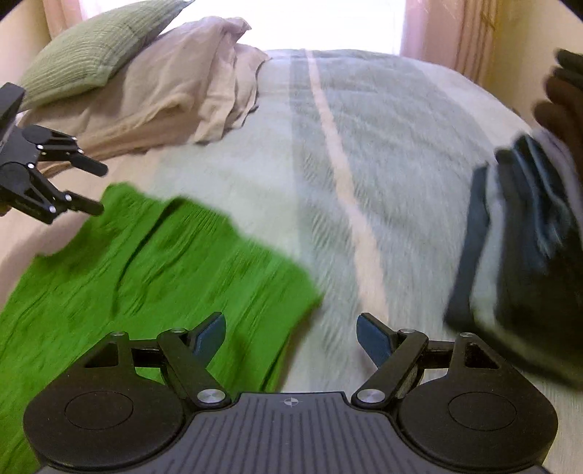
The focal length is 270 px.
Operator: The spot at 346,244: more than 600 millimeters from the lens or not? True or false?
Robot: False.
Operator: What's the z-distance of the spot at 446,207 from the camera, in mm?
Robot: 284 millimeters.
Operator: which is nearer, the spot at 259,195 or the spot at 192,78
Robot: The spot at 259,195.
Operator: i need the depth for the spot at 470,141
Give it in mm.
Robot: 388 millimeters.
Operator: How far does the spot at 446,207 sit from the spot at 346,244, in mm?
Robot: 143 millimeters.
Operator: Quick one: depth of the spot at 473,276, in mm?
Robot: 193 millimeters.
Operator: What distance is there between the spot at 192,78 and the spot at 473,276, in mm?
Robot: 489 millimeters.
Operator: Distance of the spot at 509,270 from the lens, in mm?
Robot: 155 millimeters.
